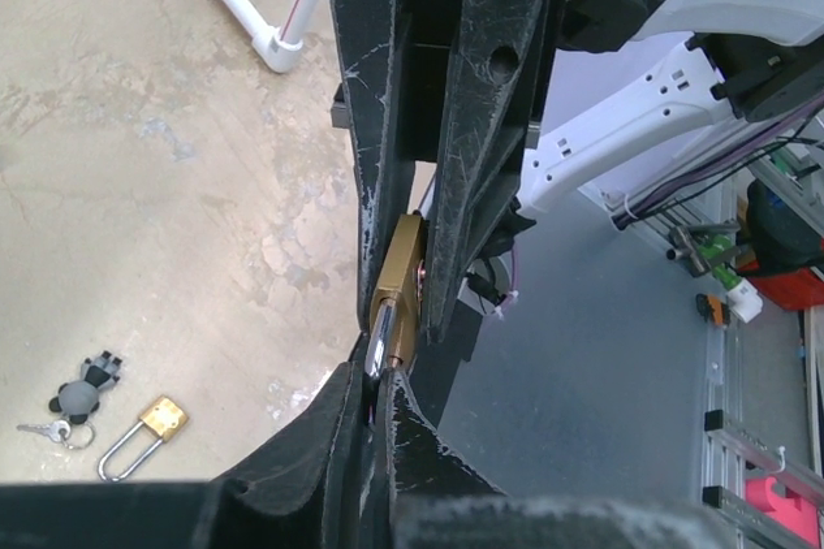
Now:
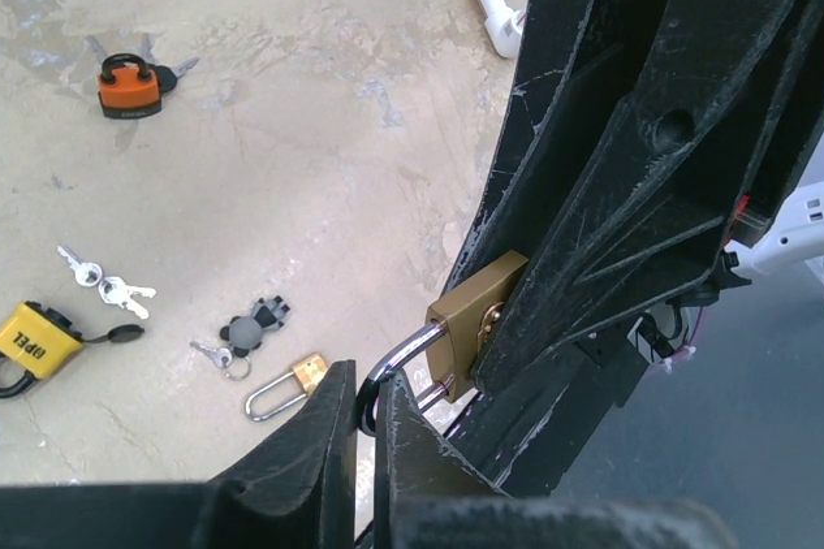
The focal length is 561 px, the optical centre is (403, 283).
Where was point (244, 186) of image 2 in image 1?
[37, 251]
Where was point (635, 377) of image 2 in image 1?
[475, 331]
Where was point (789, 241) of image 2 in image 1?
[553, 177]
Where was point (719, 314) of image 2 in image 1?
[528, 256]
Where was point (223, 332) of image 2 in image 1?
[52, 404]
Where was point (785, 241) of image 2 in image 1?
[550, 178]
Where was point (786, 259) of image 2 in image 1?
[557, 193]
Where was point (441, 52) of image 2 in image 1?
[216, 79]
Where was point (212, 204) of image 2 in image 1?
[5, 278]
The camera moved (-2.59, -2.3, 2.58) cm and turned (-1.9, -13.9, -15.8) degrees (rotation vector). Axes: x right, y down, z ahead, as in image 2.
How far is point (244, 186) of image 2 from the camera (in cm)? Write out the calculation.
Match in image 1: (37, 251)
Lens distortion: small
Without the rotation = (37, 251) rotated by (1.9, 13.9, 15.8) degrees = (226, 166)
Parallax in y = 166 − 186 = -20 px
Pixels from centre = 166 − 283 = -117 px
Depth = (focal length × move down − pixels from centre × move ahead) / parallax = (561 × (-2.3) − (-117) × 2.58) / (-20) = (-1290.3 − (-301.86)) / (-20) = -988.44 / (-20) = 49.4 cm
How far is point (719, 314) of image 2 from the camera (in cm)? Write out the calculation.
Match in image 1: (528, 256)
Lens distortion: small
Without the rotation = (528, 256) rotated by (1.9, 13.9, 15.8) degrees = (686, 292)
Parallax in x = 686 − 719 = -33 px
Pixels from centre = 686 − 403 = 283 px
Depth = (focal length × move right − pixels from centre × move ahead) / parallax = (561 × (-2.59) − 283 × 2.58) / (-33) = (-1452.99 − 730.14) / (-33) = -2183.13 / (-33) = 66.2 cm
